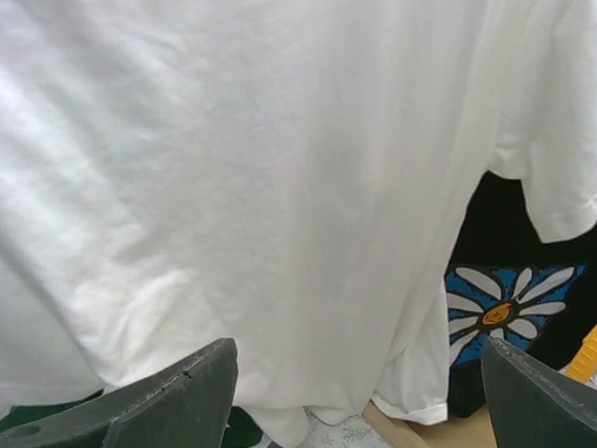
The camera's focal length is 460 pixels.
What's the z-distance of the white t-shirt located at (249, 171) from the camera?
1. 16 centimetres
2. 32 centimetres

2.

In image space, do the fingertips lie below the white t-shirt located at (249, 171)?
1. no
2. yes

2.

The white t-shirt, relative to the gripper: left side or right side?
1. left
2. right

1.

